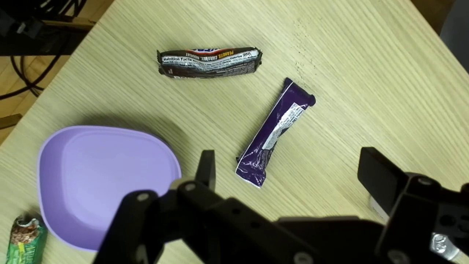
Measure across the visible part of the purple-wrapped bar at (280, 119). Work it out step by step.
Actual size ≈ 14.2 cm
Edge pixels: (243, 179), (301, 88)
Apparent size = √((301 − 243)² + (179 − 88)²) = 108 px
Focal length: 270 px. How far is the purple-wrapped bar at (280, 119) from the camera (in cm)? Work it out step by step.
Depth = focal length × actual size / apparent size = 270 × 14.2 / 108 = 35.5 cm
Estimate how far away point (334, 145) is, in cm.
37.3
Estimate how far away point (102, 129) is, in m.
0.353
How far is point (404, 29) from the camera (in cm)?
33.4
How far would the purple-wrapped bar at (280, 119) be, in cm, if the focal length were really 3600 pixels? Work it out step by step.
Depth = focal length × actual size / apparent size = 3600 × 14.2 / 108 = 473.3 cm
